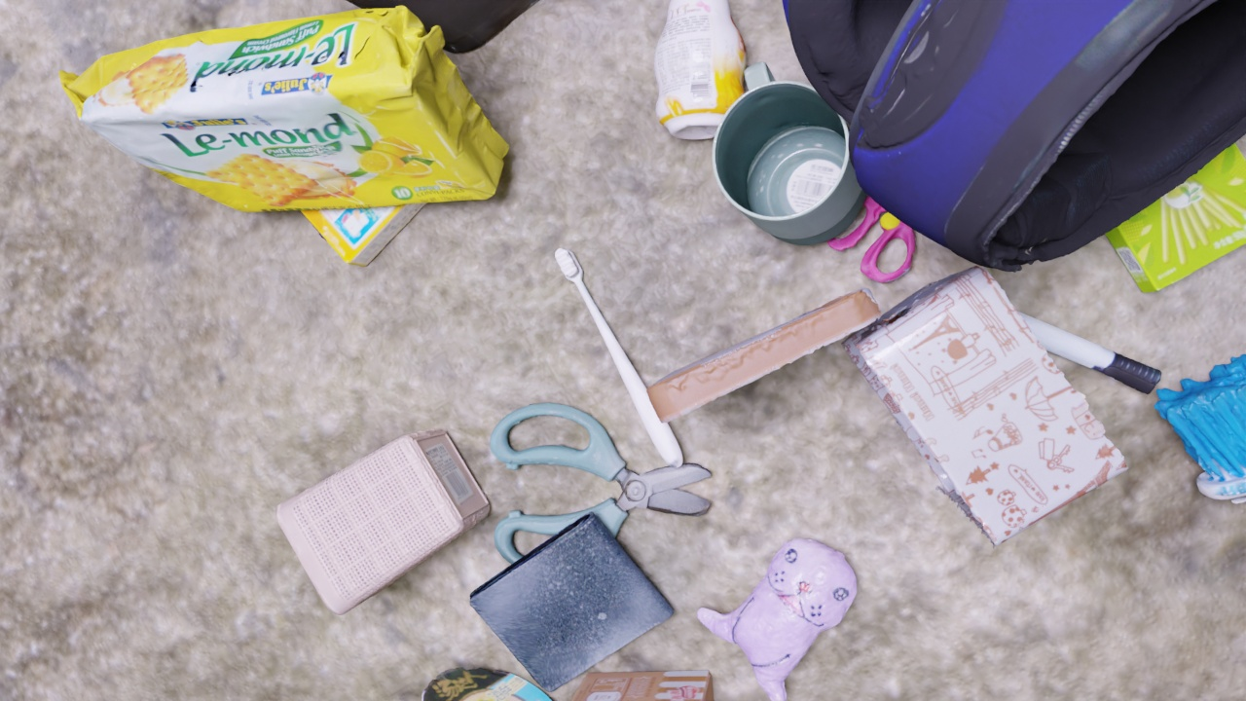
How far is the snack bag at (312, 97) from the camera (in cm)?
58.4
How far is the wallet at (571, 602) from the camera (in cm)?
64.8
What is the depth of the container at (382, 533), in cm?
64.8
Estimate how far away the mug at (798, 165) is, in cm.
57.3
